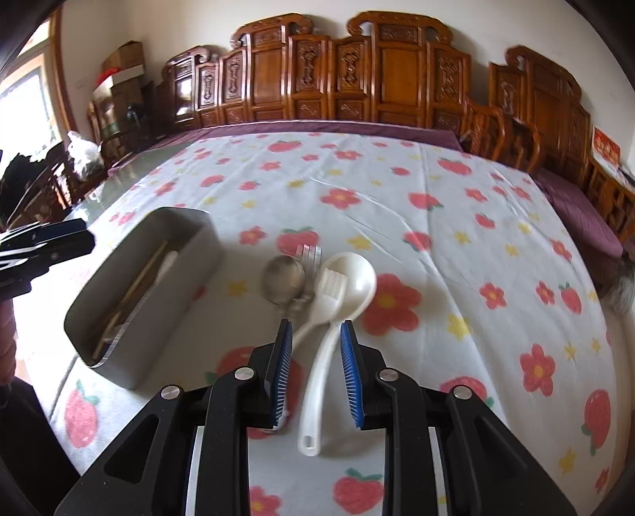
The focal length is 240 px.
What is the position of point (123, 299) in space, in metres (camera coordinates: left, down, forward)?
(0.244, 0.040, 0.237)

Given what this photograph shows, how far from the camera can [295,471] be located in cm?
12.8

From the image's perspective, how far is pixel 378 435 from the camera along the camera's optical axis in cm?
14.2

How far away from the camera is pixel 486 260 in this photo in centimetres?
24.5

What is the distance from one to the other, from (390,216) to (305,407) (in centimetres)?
25.2

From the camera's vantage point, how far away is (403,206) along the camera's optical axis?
0.32 m

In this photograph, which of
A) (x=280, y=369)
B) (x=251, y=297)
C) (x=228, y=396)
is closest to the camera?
(x=228, y=396)

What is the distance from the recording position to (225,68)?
105.1cm

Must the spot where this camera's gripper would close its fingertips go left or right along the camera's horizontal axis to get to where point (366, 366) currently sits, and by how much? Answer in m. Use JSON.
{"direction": "right", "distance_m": 0.018}

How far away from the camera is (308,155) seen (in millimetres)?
466

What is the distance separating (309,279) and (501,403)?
0.22 metres

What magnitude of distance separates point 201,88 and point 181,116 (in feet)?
0.93

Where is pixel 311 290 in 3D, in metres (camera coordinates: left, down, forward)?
(0.004, 0.022, 0.235)

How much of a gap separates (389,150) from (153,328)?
0.52m

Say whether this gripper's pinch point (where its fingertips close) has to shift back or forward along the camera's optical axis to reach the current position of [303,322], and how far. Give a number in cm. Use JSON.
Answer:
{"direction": "forward", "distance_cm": 8.3}

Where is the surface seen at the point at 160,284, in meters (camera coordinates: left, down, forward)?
(0.139, 0.015, 0.186)

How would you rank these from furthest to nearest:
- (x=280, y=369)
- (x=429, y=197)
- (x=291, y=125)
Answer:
(x=291, y=125) → (x=429, y=197) → (x=280, y=369)

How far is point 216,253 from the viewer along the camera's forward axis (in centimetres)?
25.8

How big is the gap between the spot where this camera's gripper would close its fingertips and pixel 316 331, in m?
0.08

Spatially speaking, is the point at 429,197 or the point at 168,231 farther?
the point at 429,197

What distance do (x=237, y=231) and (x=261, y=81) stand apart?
4.163 feet

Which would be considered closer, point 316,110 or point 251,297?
point 251,297

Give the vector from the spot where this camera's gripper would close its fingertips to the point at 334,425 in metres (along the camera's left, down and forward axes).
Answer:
(-0.012, 0.078, 0.022)

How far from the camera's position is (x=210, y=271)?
25.5 cm

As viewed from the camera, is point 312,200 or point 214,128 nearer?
point 312,200

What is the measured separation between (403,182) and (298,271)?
25.3 cm

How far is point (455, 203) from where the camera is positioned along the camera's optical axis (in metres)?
0.33
